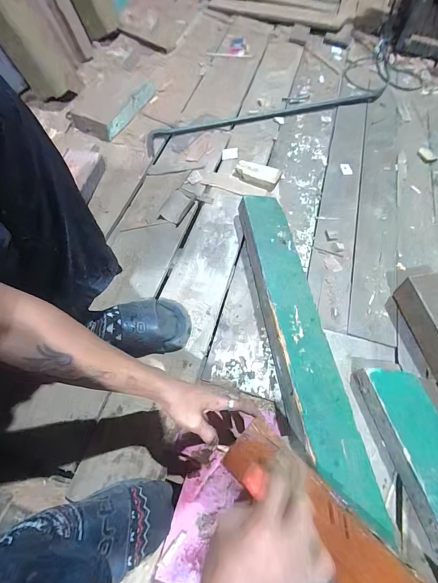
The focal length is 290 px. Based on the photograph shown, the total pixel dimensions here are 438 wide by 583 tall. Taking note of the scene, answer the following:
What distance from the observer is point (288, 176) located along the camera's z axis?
0.858m

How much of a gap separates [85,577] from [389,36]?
1.643 meters

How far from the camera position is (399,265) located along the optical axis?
72.1cm

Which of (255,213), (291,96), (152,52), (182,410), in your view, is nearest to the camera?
(182,410)

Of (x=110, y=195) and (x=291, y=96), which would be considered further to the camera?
(x=291, y=96)

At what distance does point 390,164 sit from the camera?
0.881 m

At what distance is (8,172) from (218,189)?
627mm

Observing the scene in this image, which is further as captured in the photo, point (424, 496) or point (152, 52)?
point (152, 52)

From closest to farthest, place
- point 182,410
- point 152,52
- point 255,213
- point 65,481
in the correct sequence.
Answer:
point 182,410, point 65,481, point 255,213, point 152,52

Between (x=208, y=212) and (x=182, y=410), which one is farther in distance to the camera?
(x=208, y=212)

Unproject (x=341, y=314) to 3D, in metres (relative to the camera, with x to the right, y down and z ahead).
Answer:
(0.283, 0.053, 0.663)

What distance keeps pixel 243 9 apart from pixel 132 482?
177.2 cm

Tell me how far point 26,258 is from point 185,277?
39.4 cm

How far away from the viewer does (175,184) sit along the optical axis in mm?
852

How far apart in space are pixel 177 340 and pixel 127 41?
131.8cm

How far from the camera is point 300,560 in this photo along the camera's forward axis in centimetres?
25.4

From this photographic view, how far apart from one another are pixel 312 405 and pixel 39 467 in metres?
0.500

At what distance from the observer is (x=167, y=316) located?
616 mm

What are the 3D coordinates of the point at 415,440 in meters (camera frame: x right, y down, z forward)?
(0.341, 0.259, 0.499)

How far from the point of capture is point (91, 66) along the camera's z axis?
1.110 m

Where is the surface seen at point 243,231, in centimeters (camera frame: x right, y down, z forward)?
(6.4, -15.7, 74.5)

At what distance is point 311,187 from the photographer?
2.787 feet

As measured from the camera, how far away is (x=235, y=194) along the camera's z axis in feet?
2.709
